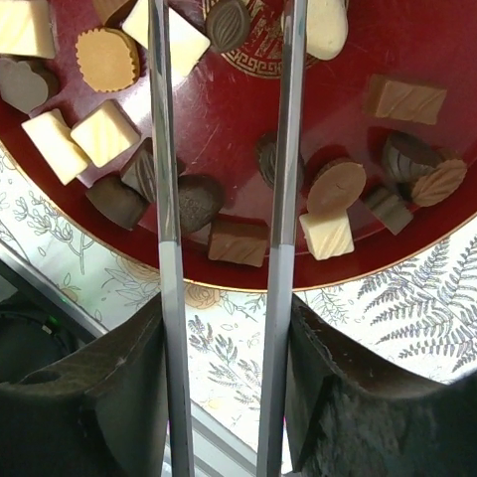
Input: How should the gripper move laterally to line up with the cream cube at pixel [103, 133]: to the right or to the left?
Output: left
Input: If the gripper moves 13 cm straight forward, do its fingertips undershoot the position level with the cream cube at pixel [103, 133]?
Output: No
